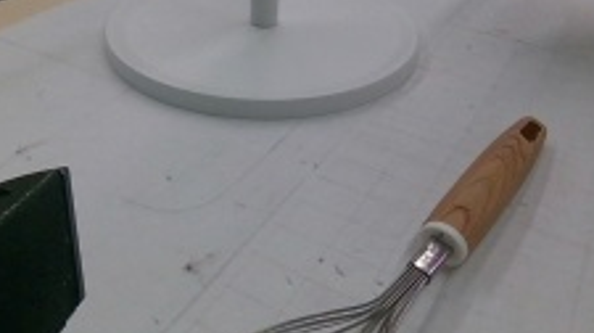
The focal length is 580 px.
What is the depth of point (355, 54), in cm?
36.2
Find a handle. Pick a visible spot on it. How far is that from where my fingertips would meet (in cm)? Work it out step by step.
Where the fingertips would meet: pixel (344, 199), depth ~ 11.4 cm
Handle: pixel (476, 199), depth ~ 23.7 cm
Ahead = object depth - fingertip depth = 23.7 - 11.4 = 12.3 cm
Right of the fingertips ~ 6.5 cm
Down from the fingertips ~ 0.8 cm
Distance = sqrt(ahead**2 + right**2 + down**2) = sqrt(12.3**2 + 6.5**2 + 0.8**2) = 13.9 cm
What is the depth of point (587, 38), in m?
0.425
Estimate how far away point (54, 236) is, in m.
0.085
